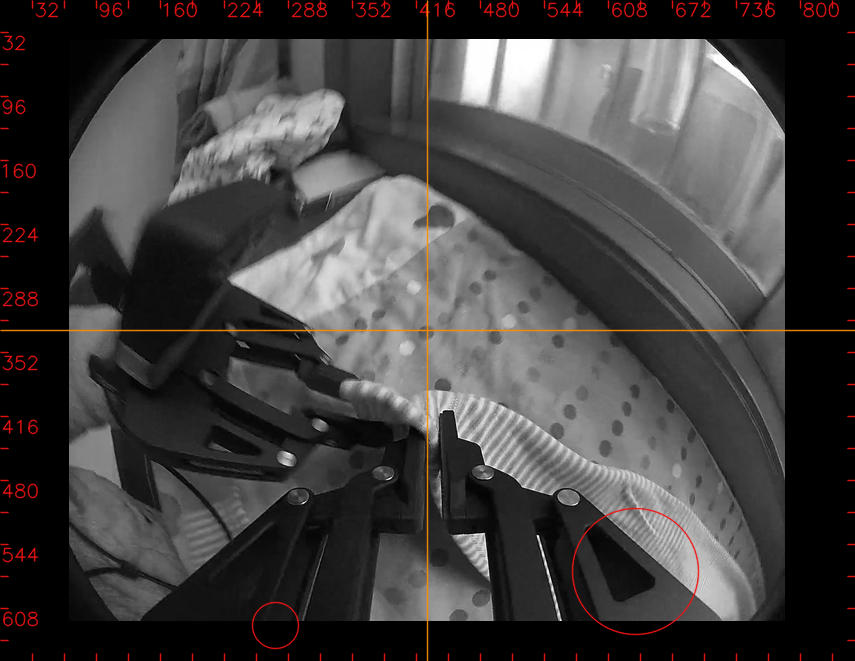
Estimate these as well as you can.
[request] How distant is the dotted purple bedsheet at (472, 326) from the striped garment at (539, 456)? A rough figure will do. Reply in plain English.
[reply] Approximately 12 cm.
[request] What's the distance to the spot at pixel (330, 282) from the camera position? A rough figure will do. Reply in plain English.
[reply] Maybe 26 cm.
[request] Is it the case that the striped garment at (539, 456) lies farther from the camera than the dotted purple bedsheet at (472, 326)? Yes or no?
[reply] No.
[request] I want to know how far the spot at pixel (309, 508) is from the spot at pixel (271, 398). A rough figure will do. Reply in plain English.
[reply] Estimated: 17 cm.
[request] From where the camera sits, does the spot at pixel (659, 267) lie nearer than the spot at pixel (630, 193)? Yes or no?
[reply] Yes.
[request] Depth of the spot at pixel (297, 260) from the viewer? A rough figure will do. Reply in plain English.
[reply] Maybe 28 cm.
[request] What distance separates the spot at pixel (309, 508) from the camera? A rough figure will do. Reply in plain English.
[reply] Roughly 6 cm.
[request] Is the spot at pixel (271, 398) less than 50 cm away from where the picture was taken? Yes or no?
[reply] Yes.
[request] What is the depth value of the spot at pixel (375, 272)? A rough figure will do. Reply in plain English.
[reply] Somewhere near 27 cm.
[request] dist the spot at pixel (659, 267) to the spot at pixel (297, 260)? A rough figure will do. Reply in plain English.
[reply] I get 40 cm.
